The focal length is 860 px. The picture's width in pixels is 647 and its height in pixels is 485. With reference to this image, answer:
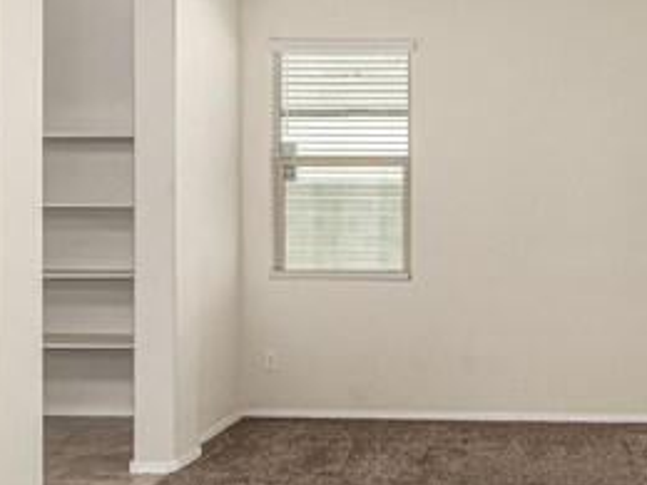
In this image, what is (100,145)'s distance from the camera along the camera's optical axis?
568cm

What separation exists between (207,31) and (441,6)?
1383 millimetres

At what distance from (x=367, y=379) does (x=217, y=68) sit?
6.63 feet

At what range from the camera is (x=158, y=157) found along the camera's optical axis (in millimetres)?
4382

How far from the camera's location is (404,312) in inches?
207

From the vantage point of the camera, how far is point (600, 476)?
12.9 feet

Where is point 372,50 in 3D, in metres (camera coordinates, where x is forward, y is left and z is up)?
(5.26, -0.31, 1.17)

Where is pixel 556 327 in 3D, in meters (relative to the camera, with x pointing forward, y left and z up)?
(5.04, -1.39, -0.51)

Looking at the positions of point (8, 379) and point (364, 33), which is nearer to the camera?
point (8, 379)

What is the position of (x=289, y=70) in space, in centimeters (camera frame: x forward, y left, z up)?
(544, 19, 106)

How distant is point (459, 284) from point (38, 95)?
2.74 m

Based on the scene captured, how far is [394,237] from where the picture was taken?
5300mm

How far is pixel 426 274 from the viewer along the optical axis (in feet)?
17.1

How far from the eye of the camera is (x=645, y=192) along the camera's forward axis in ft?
16.0

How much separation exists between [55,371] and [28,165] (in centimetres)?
288

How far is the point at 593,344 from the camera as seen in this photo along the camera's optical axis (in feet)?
16.4

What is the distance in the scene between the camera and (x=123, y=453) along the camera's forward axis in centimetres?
479

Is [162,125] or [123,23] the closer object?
[162,125]

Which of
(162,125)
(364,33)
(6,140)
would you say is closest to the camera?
(6,140)

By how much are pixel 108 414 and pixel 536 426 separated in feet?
8.68

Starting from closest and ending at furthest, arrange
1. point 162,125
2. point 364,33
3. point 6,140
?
1. point 6,140
2. point 162,125
3. point 364,33

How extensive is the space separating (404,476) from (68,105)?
315 centimetres

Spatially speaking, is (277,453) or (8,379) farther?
(277,453)
